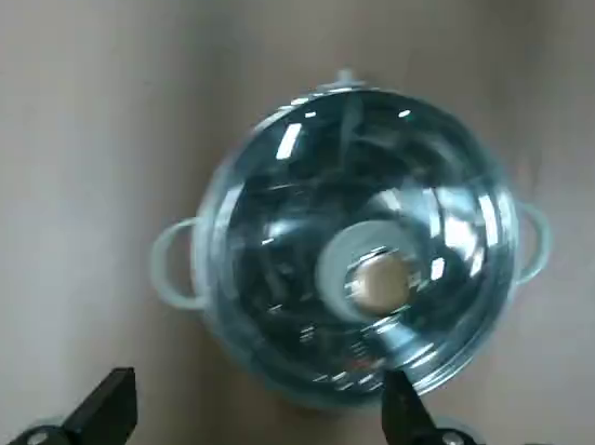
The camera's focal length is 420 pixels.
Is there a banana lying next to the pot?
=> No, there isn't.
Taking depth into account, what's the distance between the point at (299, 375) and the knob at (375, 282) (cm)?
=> Roughly 12.9 centimetres in a straight line.
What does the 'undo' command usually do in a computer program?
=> Reverses the last action
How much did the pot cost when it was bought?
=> I can't tell the price of the pot from a photo.
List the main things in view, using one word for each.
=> pot, lid, knob, handles, gripper, surface
